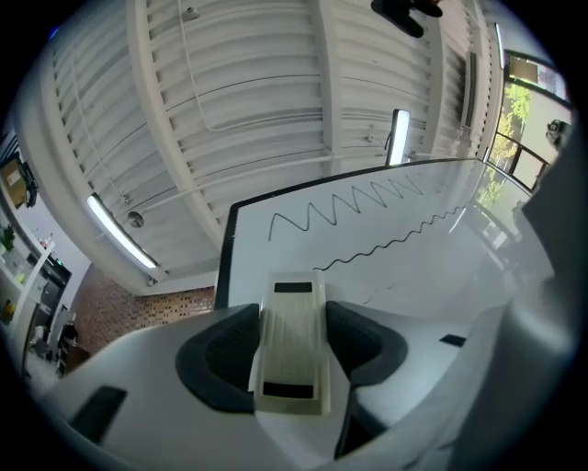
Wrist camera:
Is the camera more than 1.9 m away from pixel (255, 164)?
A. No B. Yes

A

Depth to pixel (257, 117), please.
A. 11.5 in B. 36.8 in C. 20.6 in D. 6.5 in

B

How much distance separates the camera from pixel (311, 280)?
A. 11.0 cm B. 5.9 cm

A

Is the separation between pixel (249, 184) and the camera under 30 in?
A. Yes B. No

B

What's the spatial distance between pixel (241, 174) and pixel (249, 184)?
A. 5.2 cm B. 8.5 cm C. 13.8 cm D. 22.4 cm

C

